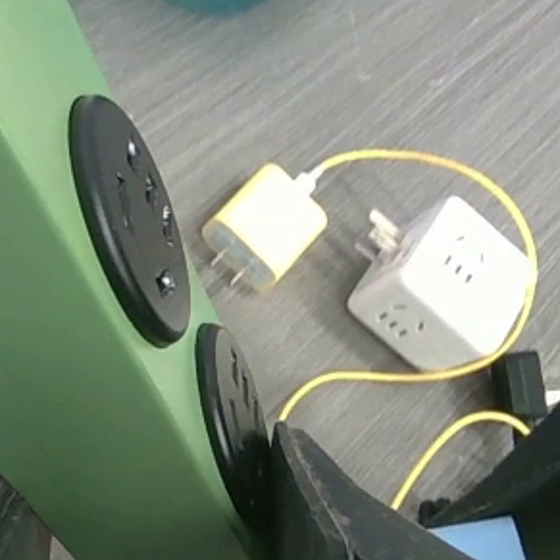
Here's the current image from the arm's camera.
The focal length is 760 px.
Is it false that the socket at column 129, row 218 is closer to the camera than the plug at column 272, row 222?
no
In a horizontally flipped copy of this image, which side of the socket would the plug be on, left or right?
left
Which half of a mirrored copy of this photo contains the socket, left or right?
right
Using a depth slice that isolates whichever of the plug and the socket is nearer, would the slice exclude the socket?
no
